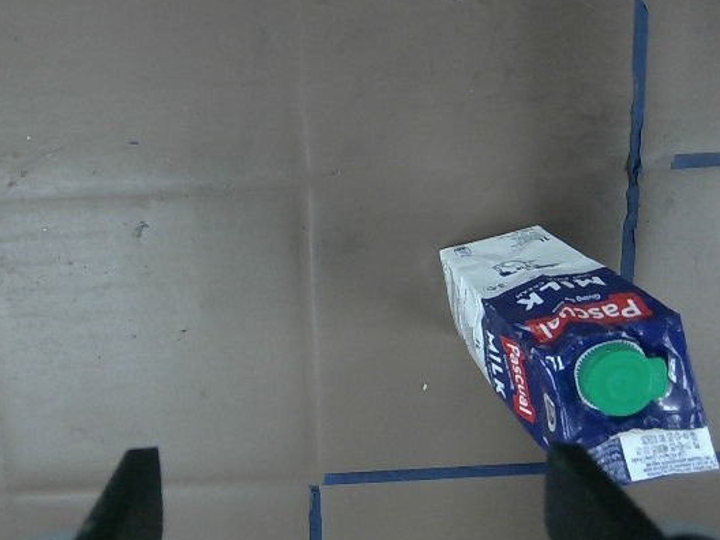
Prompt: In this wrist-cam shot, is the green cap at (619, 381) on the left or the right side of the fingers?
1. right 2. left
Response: 1

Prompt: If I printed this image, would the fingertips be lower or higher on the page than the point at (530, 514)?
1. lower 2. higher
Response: 2

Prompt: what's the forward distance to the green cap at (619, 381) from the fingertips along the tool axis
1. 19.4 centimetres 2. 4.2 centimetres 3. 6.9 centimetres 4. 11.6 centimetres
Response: 4

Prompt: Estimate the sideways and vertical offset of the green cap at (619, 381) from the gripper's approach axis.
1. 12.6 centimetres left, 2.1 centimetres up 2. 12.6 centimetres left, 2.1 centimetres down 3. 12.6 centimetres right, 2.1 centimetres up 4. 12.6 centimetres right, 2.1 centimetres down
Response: 4

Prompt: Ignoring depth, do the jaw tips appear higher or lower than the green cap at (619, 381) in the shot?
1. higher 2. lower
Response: 2

